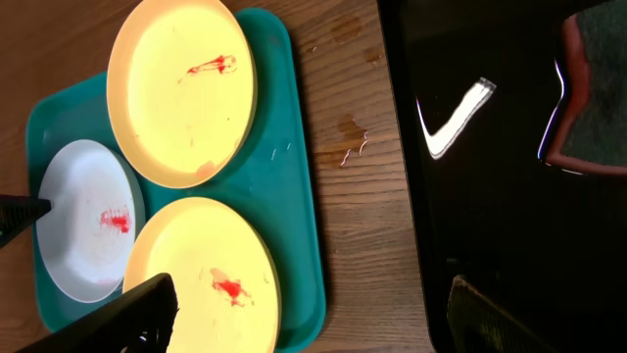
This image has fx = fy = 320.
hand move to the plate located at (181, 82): Left 130 millimetres / up 24 millimetres / forward 252 millimetres.
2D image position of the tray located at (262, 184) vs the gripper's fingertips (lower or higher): Higher.
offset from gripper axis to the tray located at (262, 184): Left 45 millimetres / down 57 millimetres.
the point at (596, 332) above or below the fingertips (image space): Below.
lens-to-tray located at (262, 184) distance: 288 millimetres.
